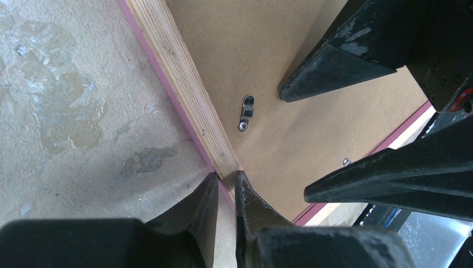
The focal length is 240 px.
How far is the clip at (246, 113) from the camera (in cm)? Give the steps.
True size ≈ 2.3 cm
Edges: (243, 131), (250, 96)
Apparent size = √((250 − 243)² + (131 − 96)²) = 36 px
Depth = focal length × true size / apparent size = 240 × 2.3 / 36 = 15.3 cm
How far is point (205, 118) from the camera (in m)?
0.128
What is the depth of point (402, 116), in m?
0.258
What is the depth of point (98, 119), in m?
0.118
